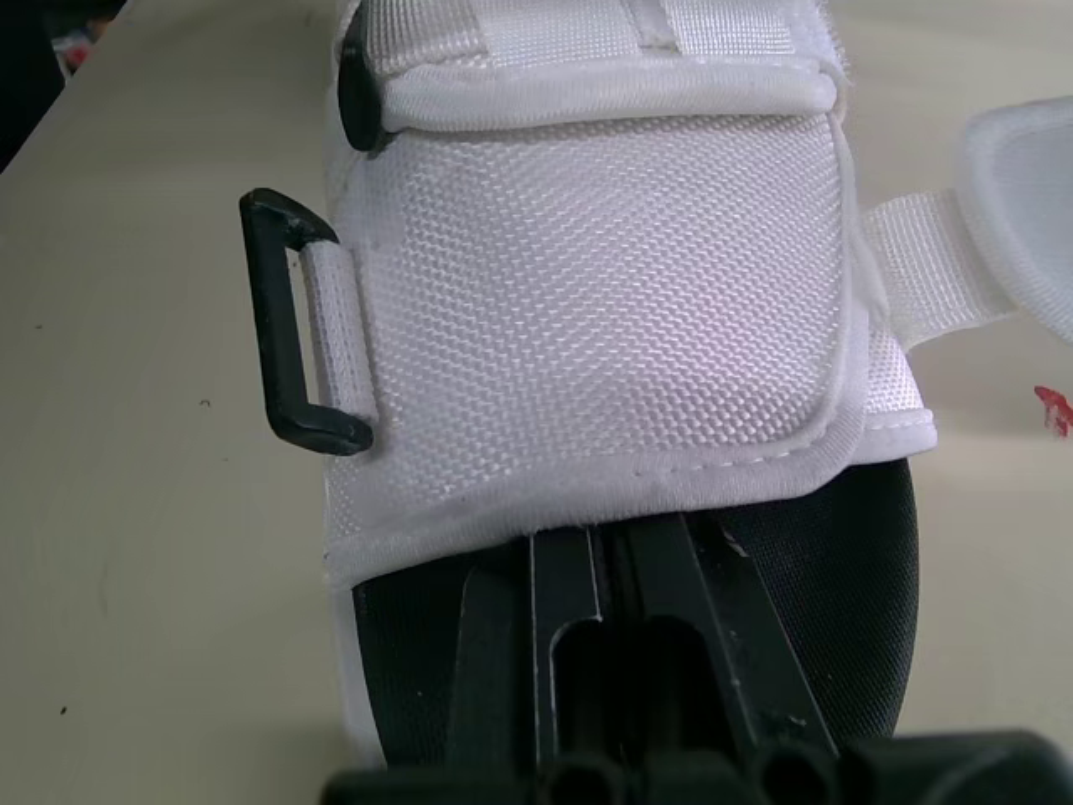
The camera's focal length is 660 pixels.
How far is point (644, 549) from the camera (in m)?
0.065
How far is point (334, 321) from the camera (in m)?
0.085
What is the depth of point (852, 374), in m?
0.082
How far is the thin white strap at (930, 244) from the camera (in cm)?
10.8
